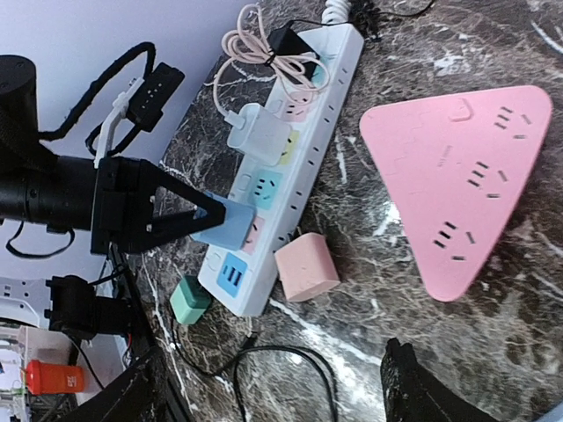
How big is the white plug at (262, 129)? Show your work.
Physical size ≈ 4.0 cm
Edges: (250, 154), (271, 113)
Apparent size = √((271 − 250)² + (154 − 113)²) = 46 px
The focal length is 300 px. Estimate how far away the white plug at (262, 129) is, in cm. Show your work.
Distance = focal length × physical size ÷ apparent size = 300 × 4.0 ÷ 46 = 26.1 cm
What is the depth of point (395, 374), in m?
0.07
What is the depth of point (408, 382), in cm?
6.7
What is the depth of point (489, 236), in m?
0.14
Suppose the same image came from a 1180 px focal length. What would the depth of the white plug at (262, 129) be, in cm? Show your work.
Distance = focal length × physical size ÷ apparent size = 1180 × 4.0 ÷ 46 = 102.6 cm
